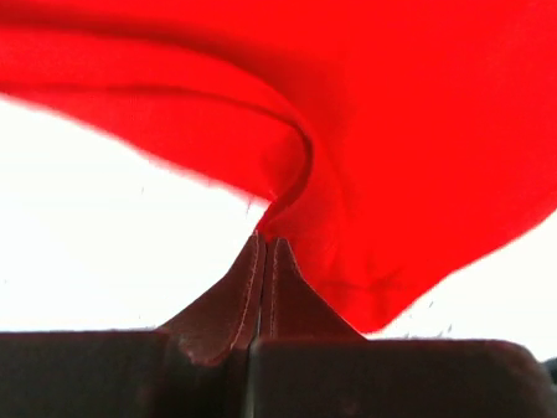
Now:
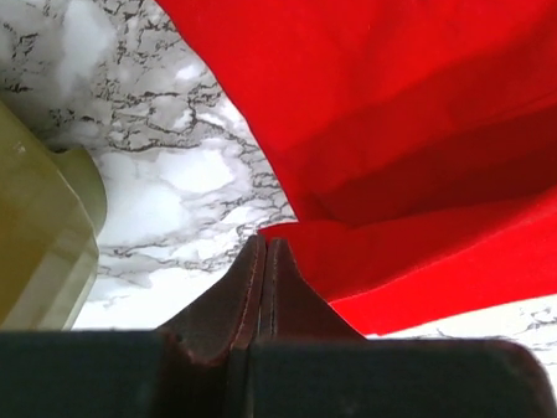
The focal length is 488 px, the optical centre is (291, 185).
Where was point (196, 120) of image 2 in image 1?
out of view
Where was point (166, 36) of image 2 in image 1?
out of view
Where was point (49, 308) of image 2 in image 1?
out of view
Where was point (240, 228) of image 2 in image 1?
out of view
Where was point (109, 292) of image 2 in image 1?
out of view
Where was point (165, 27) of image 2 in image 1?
out of view
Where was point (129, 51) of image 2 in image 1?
out of view
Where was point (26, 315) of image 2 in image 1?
out of view
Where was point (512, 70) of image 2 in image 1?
out of view
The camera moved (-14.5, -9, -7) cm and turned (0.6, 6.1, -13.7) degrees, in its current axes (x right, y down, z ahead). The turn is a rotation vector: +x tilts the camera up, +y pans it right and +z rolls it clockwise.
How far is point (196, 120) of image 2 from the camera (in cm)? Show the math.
In image 1: out of view, so can't triangulate
Depth ≈ 18.7 cm
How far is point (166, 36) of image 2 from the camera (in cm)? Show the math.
In image 1: out of view, so can't triangulate
Depth ≈ 16.6 cm
